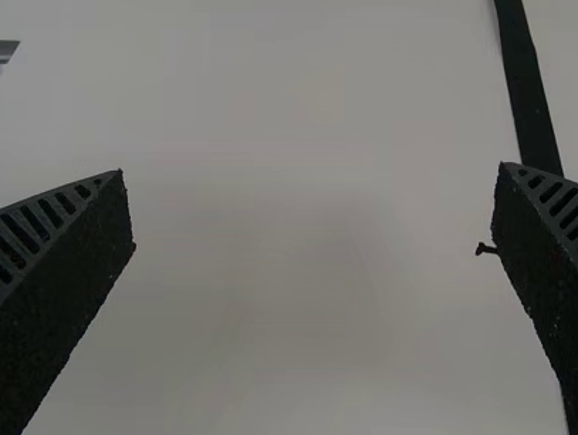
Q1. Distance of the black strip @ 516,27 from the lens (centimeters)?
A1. 39.9 centimeters

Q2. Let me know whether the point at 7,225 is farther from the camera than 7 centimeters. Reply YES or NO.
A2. YES

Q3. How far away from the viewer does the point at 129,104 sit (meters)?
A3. 0.387 meters

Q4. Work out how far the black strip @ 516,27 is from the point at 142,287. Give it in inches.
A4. 12.6 inches

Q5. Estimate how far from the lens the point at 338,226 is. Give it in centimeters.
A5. 31.8 centimeters

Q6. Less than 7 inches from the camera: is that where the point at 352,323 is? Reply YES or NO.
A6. NO

